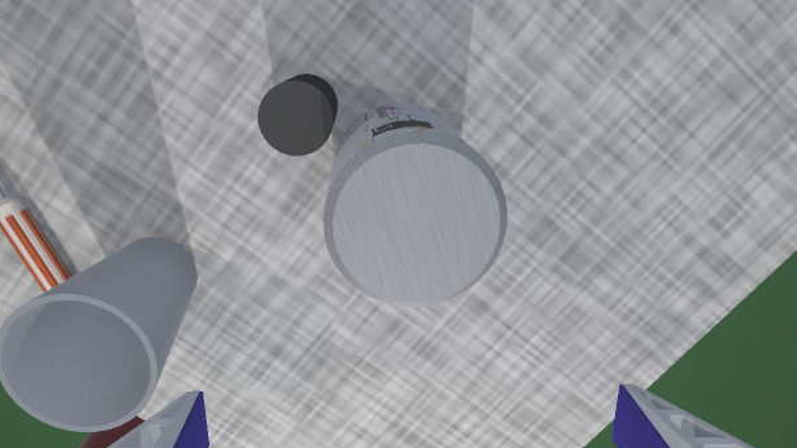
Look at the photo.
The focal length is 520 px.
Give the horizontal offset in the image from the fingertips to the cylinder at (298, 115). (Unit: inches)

left: 1.7 inches

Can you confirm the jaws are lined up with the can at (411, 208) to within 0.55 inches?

no

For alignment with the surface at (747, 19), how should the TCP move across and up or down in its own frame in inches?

right: 8.0 inches / up: 3.8 inches

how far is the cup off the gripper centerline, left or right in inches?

left: 6.3 inches

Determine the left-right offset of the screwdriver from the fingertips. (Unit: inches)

left: 8.2 inches

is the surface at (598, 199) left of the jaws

no

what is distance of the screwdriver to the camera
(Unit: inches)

about 11.8 inches

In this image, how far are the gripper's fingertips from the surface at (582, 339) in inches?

about 10.3 inches

